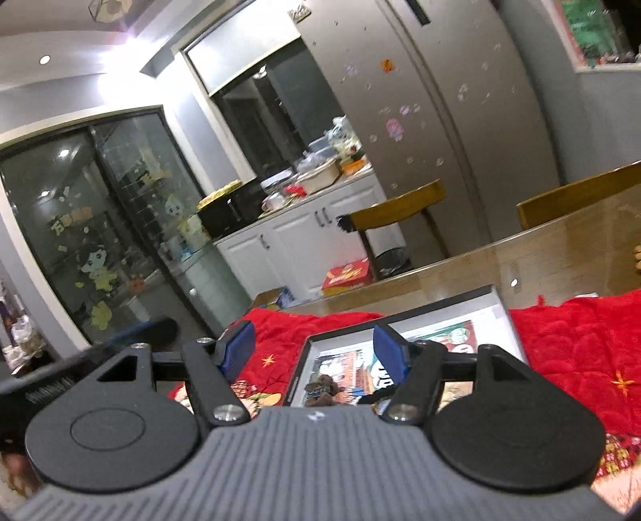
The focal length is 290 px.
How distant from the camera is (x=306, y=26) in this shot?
1.11 meters

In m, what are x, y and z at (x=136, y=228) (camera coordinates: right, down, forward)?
(-1.232, -0.179, 1.775)

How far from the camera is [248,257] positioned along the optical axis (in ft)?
7.45

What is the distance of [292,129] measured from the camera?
2.22 m

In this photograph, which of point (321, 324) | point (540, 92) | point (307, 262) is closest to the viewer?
point (321, 324)

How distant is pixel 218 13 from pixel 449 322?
8.616ft

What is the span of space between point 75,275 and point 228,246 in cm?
120.9

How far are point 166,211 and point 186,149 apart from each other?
0.65 meters

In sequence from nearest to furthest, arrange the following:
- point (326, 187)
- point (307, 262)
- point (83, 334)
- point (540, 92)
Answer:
point (540, 92)
point (83, 334)
point (326, 187)
point (307, 262)

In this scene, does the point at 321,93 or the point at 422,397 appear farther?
the point at 321,93

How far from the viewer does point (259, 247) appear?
219.8 centimetres

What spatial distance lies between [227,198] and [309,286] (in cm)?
89.5

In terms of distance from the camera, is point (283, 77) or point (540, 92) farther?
point (283, 77)

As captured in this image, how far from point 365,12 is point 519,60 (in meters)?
0.75

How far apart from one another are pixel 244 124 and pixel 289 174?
0.63m

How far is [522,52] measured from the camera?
928 mm

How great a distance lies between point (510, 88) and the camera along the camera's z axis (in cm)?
100.8

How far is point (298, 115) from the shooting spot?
2.14 m

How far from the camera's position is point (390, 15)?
1004 millimetres

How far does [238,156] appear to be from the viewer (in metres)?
2.37

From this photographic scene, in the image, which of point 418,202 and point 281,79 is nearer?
point 418,202

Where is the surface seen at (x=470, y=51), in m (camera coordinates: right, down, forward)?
(0.695, -0.919, 0.987)

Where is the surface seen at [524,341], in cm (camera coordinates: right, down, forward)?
(26.8, 11.3, 30.7)
